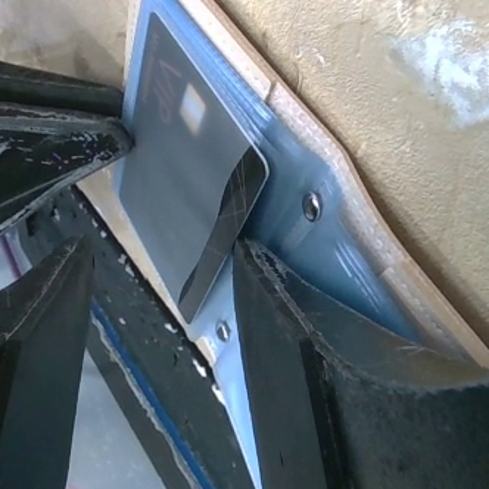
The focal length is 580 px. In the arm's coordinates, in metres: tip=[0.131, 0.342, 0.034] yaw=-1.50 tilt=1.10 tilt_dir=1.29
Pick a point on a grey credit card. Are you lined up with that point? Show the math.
Grey credit card: pixel (193, 174)
Going straight down, the gripper lands at: (198, 235)
Gap right in the image ≈ -0.004 m
Gap up in the image ≈ 0.017 m
Image right, in the arm's axes = (cos(yaw), sin(yaw)) = (cos(-1.50), sin(-1.50)) = (0.071, -0.997)
Image up, in the arm's axes = (-sin(yaw), cos(yaw)) = (0.997, 0.071)
Move = gap right × image right + gap up × image up = -0.004 × (0.071, -0.997) + 0.017 × (0.997, 0.071) = (0.017, 0.005) m
Goal = tip + move = (0.131, 0.342) + (0.017, 0.005) = (0.148, 0.347) m
Distance to move = √(0.017² + 0.005²) = 0.018 m
Lined up (within 0.02 m)? 0.018 < 0.02, so yes
